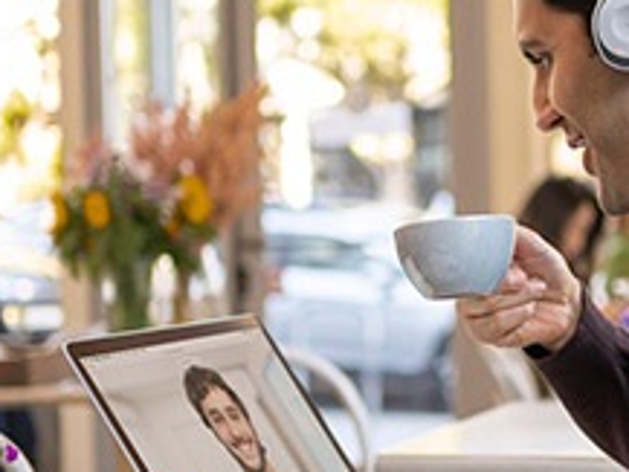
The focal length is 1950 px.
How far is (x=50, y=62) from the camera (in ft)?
24.4

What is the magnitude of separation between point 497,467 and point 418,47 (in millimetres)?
3682

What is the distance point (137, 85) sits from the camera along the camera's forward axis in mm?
7092

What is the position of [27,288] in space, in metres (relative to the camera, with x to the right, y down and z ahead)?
(-1.12, 0.20, 7.73)

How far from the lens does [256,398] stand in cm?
185

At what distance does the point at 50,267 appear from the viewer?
25.0ft

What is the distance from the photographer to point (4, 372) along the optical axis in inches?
215

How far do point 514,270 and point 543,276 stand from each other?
0.03 metres

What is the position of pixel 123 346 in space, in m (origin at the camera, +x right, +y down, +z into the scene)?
(-0.17, 0.10, 1.72)

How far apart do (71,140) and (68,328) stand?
0.69m

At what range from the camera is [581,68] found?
61.4 inches

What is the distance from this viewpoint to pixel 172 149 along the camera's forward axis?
5.24m

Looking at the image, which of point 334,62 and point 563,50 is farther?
point 334,62

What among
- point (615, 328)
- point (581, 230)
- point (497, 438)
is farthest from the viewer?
point (581, 230)

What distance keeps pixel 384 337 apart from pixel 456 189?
2.69 ft

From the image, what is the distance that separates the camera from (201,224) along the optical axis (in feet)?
17.1

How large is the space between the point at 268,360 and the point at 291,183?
4.83m

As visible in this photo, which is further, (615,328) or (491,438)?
(491,438)

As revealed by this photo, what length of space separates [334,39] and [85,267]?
5.36ft

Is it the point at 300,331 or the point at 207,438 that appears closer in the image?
the point at 207,438

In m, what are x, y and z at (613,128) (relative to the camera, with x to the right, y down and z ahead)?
(0.24, -0.09, 1.57)

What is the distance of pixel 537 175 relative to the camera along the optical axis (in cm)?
617

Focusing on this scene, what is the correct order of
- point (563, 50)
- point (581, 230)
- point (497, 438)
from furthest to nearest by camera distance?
point (581, 230), point (497, 438), point (563, 50)
